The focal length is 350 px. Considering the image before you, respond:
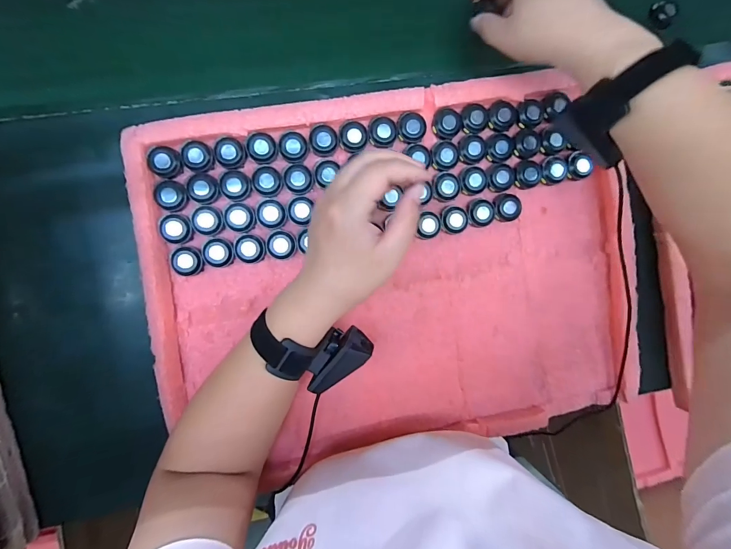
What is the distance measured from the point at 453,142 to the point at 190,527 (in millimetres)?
415

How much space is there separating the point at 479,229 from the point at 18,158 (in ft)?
1.650

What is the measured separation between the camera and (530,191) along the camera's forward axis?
387 mm

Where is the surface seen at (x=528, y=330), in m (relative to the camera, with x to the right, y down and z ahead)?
(0.187, 0.064, 0.401)

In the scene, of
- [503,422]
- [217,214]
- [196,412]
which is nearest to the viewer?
[196,412]

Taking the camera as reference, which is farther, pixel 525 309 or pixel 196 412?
pixel 525 309

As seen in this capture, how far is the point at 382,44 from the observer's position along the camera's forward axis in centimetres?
47.6

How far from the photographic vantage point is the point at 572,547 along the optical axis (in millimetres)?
205

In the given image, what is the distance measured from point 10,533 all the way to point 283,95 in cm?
50.3

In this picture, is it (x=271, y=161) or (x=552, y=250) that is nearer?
(x=271, y=161)

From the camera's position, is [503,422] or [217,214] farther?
[503,422]

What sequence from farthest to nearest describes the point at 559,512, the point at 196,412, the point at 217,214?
the point at 217,214 > the point at 196,412 > the point at 559,512

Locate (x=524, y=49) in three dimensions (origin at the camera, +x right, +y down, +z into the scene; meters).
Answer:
(0.138, -0.194, 0.303)

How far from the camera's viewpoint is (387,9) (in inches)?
17.93

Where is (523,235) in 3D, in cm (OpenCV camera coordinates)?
(17.6, -4.4, 39.2)

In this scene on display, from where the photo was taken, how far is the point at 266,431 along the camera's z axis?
31.1 cm

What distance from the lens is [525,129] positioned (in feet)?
1.231

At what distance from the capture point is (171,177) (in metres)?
0.336

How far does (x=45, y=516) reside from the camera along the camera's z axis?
0.369 m

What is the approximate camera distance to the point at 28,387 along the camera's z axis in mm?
365

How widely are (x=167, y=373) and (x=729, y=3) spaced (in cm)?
87.7

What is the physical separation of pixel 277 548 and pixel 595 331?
392 mm

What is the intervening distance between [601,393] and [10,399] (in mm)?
640
